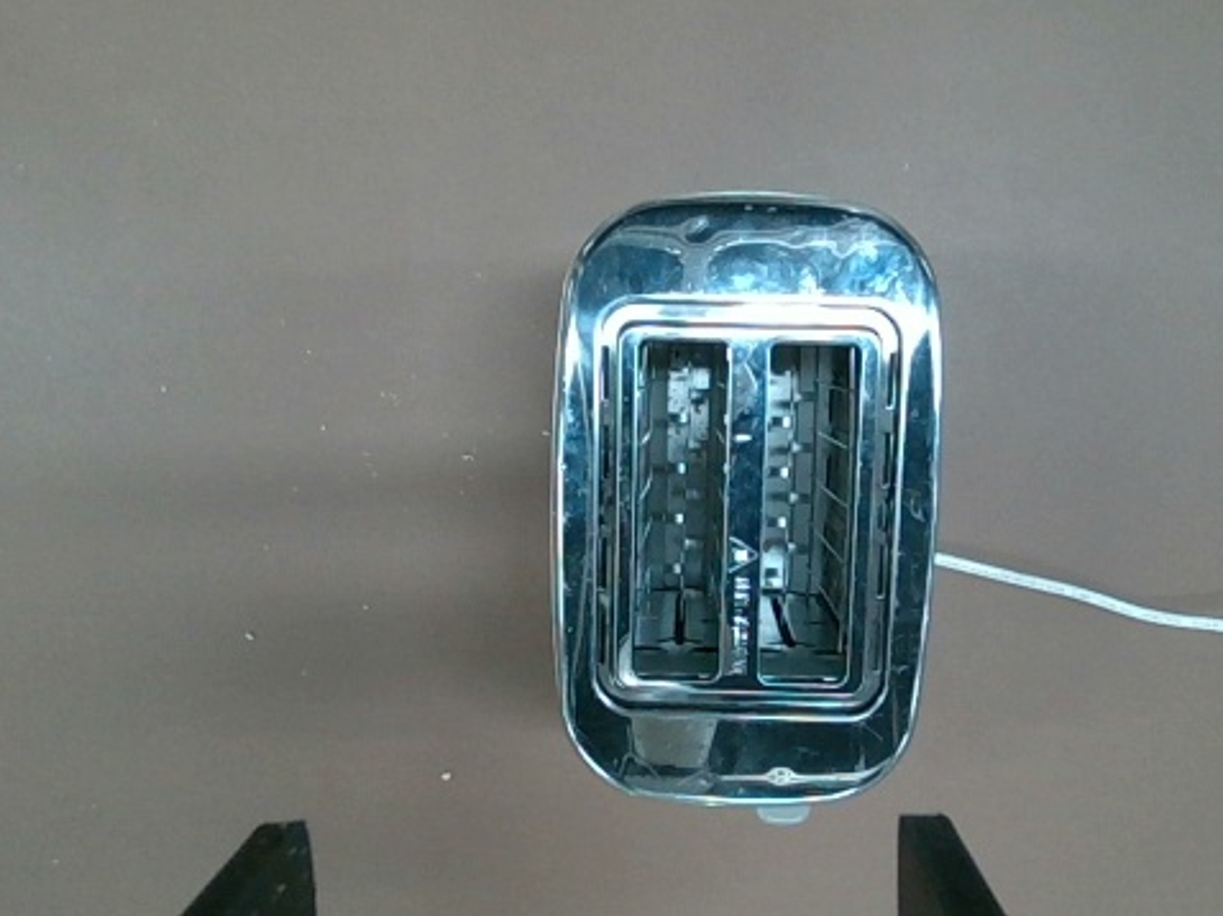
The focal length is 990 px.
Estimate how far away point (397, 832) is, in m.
0.608
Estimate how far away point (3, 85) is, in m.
0.556
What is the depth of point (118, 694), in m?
0.599
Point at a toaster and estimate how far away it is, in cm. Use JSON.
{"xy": [748, 533], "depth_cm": 39.6}
